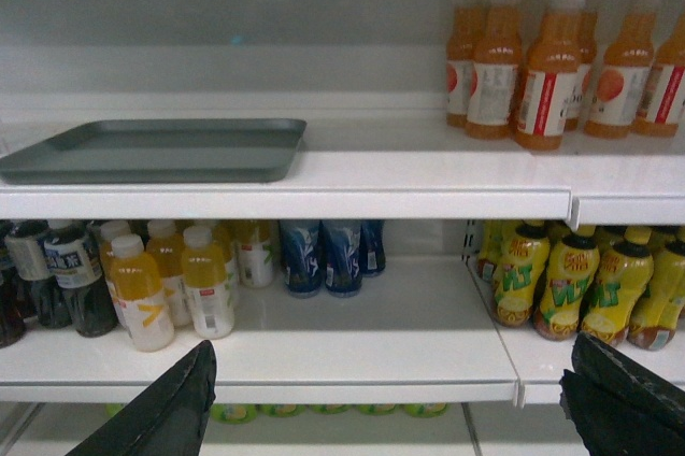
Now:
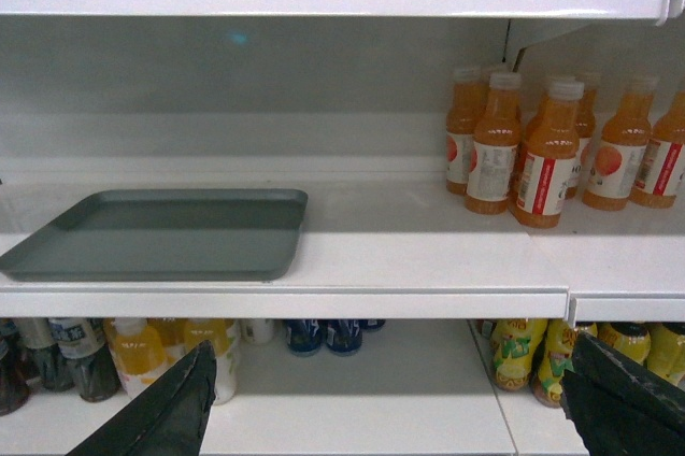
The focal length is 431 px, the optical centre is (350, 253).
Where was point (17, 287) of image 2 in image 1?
[11, 189]
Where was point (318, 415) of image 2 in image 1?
[318, 348]
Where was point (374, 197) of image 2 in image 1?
[374, 129]
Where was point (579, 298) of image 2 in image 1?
[582, 199]
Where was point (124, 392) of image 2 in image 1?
[121, 327]
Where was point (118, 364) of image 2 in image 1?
[115, 294]
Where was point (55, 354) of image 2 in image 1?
[51, 288]
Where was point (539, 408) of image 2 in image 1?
[541, 341]
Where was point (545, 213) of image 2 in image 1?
[547, 133]
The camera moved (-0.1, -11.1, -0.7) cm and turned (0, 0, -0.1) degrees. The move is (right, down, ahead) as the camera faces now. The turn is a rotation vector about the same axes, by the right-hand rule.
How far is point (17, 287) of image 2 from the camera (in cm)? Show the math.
Match in image 1: (11, 189)
Lens distortion: small
Without the rotation = (11, 189) rotated by (0, 0, 0.1) degrees = (11, 188)
Parallax in y = 188 - 287 = -99 px
Pixels from centre = 188 - 253 = -65 px
Depth = (focal length * move down - pixels from centre * move ahead) / parallax = (431 * (-11.1) - (-65) * (-0.7)) / (-99) = (-4784.1 - 45.5) / (-99) = -4829.6 / (-99) = 48.8 cm
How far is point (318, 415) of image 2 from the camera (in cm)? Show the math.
Match in image 1: (318, 348)
Lens distortion: small
Without the rotation = (318, 348) rotated by (0, 0, 0.1) degrees = (318, 348)
Parallax in y = 348 - 415 = -67 px
Pixels from centre = 348 - 253 = 95 px
Depth = (focal length * move down - pixels from centre * move ahead) / parallax = (431 * (-11.1) - 95 * (-0.7)) / (-67) = (-4784.1 - (-66.5)) / (-67) = -4717.6 / (-67) = 70.4 cm
